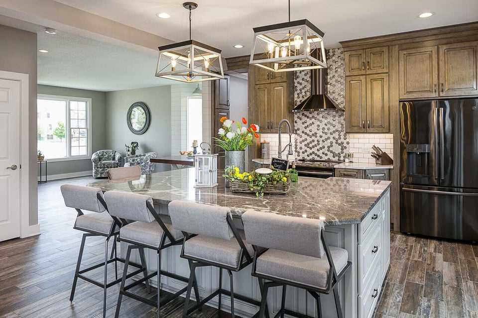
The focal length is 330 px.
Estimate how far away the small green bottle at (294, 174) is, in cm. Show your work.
Edge pixels: (293, 163), (296, 182)
Actual size: about 16.8 cm
Apparent size = sqrt((296 - 293)^2 + (182 - 163)^2) = 19 px
Depth = focal length * actual size / apparent size = 330 * 16.8 / 19 = 291.8 cm
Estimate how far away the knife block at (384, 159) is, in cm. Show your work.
Edge pixels: (373, 153), (393, 164)
Actual size: about 34.2 cm
Apparent size = sqrt((393 - 373)^2 + (164 - 153)^2) = 23 px
Depth = focal length * actual size / apparent size = 330 * 34.2 / 23 = 490.7 cm
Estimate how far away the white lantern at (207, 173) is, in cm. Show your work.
Edge pixels: (206, 154), (206, 188)
Actual size: about 29.4 cm
Apparent size = 188 - 154 = 34 px
Depth = focal length * actual size / apparent size = 330 * 29.4 / 34 = 285.4 cm
